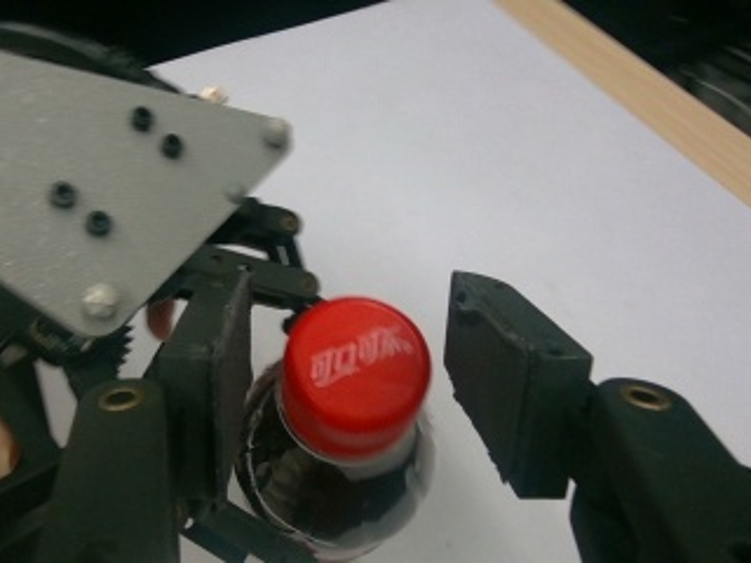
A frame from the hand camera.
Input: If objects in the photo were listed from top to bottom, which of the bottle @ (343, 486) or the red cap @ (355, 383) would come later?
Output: the bottle
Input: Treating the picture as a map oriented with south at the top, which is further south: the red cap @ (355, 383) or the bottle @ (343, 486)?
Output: the red cap
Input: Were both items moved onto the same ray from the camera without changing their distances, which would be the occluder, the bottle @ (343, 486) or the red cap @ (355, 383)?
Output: the red cap
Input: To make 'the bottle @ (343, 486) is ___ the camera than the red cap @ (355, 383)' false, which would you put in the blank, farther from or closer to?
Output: closer to
